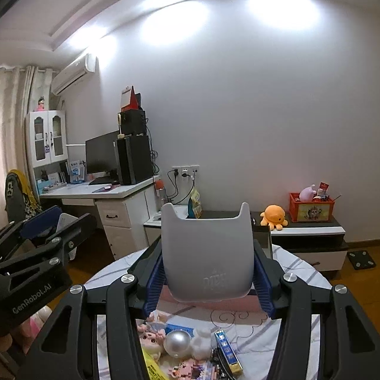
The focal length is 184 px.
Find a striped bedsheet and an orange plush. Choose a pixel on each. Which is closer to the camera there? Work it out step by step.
Striped bedsheet: pixel (256, 346), depth ~ 19.9 cm
Orange plush: pixel (275, 215), depth ~ 114.2 cm
Depths: 19.9 < 114.2
Closer to the camera: striped bedsheet
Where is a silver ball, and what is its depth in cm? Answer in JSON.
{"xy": [177, 343], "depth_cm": 18.8}
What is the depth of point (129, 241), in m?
1.225
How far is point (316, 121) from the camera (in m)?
1.139
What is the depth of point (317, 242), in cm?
104.9
